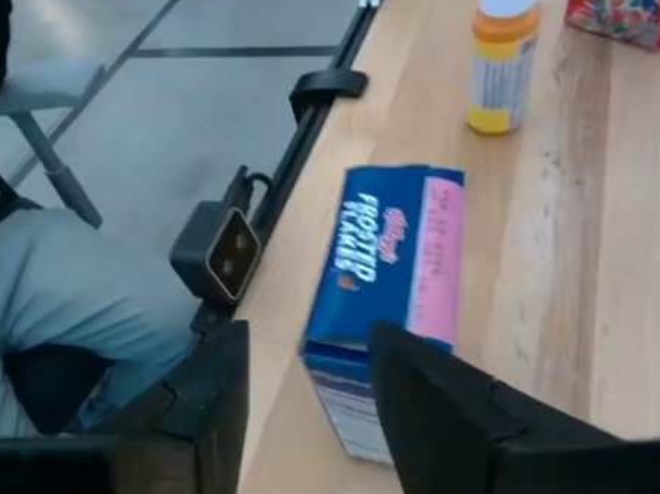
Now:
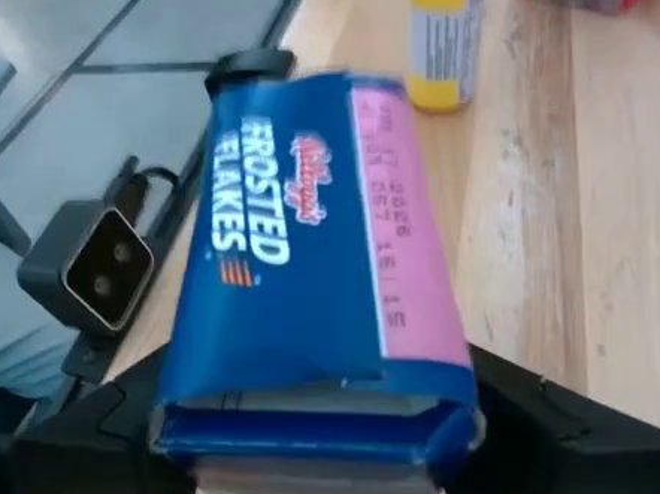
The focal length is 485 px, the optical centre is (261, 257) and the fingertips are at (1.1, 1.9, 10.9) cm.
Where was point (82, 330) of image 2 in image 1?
[206, 299]
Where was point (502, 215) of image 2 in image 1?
[538, 224]
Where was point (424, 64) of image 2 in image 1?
[482, 97]
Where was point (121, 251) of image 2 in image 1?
[241, 240]
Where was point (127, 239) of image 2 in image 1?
[244, 231]
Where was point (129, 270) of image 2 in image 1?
[244, 255]
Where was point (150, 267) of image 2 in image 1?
[257, 252]
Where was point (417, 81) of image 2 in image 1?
[475, 109]
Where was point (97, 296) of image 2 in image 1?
[224, 274]
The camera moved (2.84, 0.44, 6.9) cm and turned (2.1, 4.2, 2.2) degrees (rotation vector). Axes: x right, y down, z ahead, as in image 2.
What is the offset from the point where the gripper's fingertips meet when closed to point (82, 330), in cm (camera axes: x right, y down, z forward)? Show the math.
Match in image 1: (206, 299)
Lens distortion: small
Without the rotation = (206, 299) rotated by (-2.1, -4.2, -2.2) degrees = (171, 320)
Disparity in x = 171 − 82 = 89 px
Pixels from centre = 171 − 261 = -90 px
Depth = (focal length × move right − pixels from centre × move ahead) ÷ disparity = (485 × 2.84 − (-90) × 6.9) ÷ 89 = (1377.4 − (-621)) ÷ 89 = 1998.4 ÷ 89 = 22.5 cm
Right of the camera = (x − centre x) × depth ÷ focal length = (82 − 261) × 22.5 ÷ 485 = -8.3 cm
Down from the camera = (y − centre y) × depth ÷ focal length = (330 − 257) × 22.5 ÷ 485 = 3.4 cm
From the fingertips = (right, down, depth) − fingertips = (-8.3, 3.4, 22.5) − (1.1, 1.9, 10.9) = (-9.4, 1.5, 11.6) cm
Would closing now pinch that exact spot? no
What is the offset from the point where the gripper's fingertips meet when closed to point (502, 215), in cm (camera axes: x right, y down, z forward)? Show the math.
Match in image 1: (538, 224)
Lens distortion: small
Without the rotation = (538, 224) rotated by (-2.1, -4.2, -2.2) degrees = (491, 233)
Disparity in y = 233 − 215 = 18 px
Pixels from centre = 233 − 257 = -24 px
Depth = (focal length × move down − pixels from centre × move ahead) ÷ disparity = (485 × 0.44 − (-24) × 6.9) ÷ 18 = (213.4 − (-165.6)) ÷ 18 = 379 ÷ 18 = 21.1 cm
Right of the camera = (x − centre x) × depth ÷ focal length = (502 − 261) × 21.1 ÷ 485 = 10.5 cm
Down from the camera = (y − centre y) × depth ÷ focal length = (215 − 257) × 21.1 ÷ 485 = -1.8 cm
From the fingertips = (right, down, depth) − fingertips = (10.5, -1.8, 21.1) − (1.1, 1.9, 10.9) = (9.4, -3.7, 10.2) cm
Would closing now pinch that exact spot? no
